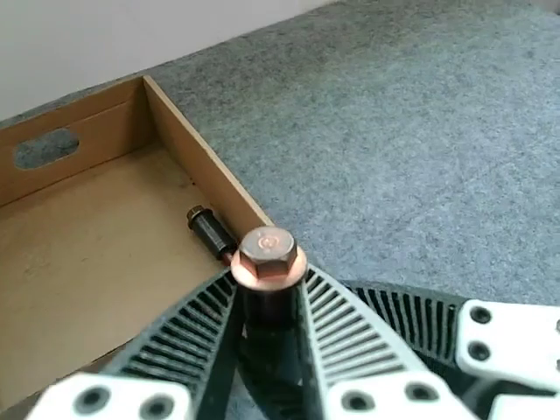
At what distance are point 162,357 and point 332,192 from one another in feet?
0.811

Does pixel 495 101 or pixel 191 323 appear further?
pixel 495 101

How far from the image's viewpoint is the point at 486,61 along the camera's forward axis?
43.2 cm

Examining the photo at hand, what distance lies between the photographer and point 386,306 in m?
0.125

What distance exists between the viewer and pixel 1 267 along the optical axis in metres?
0.286

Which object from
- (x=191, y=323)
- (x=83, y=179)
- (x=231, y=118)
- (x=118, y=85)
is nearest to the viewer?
(x=191, y=323)

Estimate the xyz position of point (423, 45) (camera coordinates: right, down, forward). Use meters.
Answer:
(0.163, -0.186, 0.450)

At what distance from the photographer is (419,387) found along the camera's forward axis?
0.238 feet

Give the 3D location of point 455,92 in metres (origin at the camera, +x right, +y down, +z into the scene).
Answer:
(0.177, -0.119, 0.401)

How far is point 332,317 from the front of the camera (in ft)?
0.306

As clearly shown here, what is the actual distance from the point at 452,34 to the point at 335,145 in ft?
0.791

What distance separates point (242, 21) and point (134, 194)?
0.795ft

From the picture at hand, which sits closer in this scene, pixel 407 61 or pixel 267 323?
pixel 267 323

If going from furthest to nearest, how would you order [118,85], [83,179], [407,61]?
1. [407,61]
2. [83,179]
3. [118,85]

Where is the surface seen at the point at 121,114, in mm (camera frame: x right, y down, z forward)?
(-130, -78, 325)

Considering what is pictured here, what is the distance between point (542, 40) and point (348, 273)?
0.398 m

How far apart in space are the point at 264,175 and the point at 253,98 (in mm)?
102

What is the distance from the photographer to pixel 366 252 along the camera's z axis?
11.37 inches

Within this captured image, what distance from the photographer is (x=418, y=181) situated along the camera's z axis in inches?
12.95

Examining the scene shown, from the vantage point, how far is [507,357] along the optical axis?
10.3cm

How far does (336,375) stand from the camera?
0.081 metres

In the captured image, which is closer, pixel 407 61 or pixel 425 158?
pixel 425 158
